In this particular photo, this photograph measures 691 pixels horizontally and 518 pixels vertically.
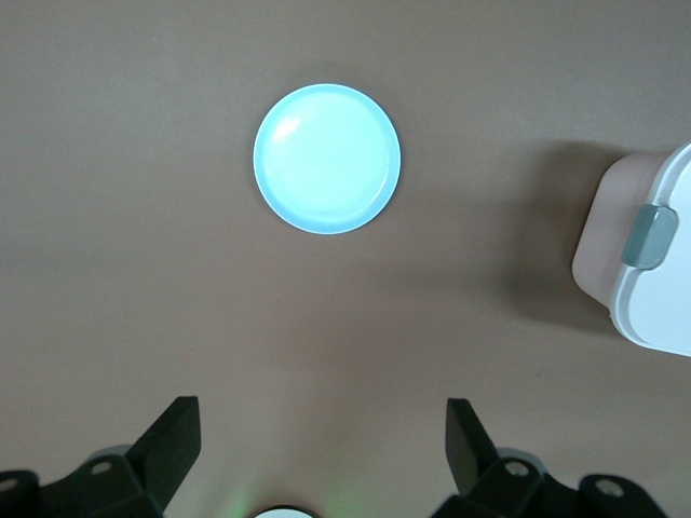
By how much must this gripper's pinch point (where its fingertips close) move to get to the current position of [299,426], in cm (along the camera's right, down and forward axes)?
(-6.6, 19.2, 48.6)

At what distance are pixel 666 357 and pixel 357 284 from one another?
49.4 centimetres

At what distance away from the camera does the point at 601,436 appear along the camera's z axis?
67.5 cm

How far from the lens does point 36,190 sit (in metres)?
0.544

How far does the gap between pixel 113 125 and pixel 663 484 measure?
3.314ft

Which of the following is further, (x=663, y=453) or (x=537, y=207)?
(x=663, y=453)

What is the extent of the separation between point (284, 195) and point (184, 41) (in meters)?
0.220

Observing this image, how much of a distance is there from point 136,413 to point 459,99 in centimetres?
64.8

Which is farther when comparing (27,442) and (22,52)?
(27,442)

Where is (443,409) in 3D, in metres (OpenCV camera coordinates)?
(0.147, 0.228, 0.651)

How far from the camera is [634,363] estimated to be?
642 mm

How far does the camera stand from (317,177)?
547 mm

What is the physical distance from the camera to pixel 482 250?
0.586m

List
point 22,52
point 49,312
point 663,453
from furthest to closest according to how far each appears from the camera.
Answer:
point 663,453, point 49,312, point 22,52

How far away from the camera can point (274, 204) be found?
54.5cm

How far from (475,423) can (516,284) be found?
0.511 m

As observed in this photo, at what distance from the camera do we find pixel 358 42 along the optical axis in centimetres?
51.2

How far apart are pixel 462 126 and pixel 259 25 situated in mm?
281

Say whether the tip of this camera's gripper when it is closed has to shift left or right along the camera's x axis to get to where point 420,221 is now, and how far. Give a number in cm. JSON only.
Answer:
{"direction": "right", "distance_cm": 10.8}

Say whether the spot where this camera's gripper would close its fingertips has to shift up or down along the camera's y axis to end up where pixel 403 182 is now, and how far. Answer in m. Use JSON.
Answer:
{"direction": "up", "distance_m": 0.170}

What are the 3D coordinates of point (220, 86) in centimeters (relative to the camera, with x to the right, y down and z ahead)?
(-16.0, -22.1, 51.9)

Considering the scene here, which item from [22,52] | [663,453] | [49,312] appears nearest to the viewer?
[22,52]

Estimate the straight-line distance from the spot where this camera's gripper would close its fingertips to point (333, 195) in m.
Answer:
0.419

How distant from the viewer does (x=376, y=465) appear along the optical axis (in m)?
0.673

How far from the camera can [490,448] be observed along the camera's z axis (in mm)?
117

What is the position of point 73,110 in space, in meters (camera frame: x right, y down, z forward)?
(-0.345, -0.192, 0.520)

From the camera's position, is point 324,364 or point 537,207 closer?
point 537,207
